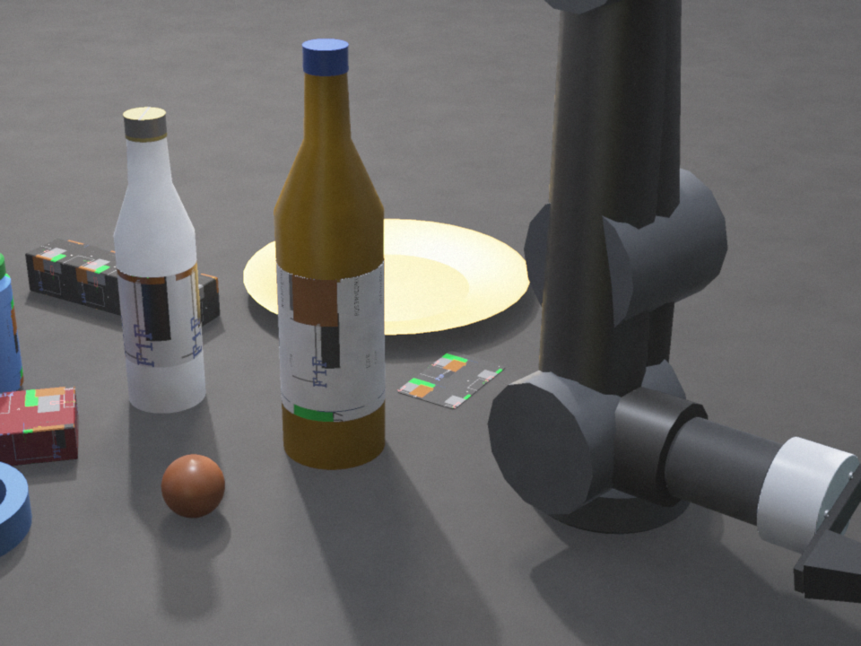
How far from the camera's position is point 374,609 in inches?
33.23

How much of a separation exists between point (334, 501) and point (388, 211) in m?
0.562

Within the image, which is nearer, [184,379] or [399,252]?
[184,379]

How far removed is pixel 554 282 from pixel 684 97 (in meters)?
1.070

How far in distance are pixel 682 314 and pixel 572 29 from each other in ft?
1.553

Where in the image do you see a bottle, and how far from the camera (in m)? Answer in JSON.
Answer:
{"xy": [157, 275], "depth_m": 1.012}

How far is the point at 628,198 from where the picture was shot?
82.9 cm

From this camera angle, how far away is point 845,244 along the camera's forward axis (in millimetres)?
1388

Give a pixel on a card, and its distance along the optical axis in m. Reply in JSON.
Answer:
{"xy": [451, 379], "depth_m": 1.114}

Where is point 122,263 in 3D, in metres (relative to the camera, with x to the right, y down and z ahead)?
(-0.229, -0.044, 1.016)

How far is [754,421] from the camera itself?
1060 mm

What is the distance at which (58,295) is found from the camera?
124.8cm

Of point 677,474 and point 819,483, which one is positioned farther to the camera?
point 677,474

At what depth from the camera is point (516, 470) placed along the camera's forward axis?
89.6cm

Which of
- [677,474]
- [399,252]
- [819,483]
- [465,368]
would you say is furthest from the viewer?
[399,252]

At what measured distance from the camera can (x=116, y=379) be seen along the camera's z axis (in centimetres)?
111.2

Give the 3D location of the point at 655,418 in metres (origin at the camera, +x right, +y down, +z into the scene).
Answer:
(0.139, 0.059, 0.847)

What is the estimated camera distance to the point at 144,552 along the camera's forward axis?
896 mm

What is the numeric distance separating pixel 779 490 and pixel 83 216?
2.887 ft
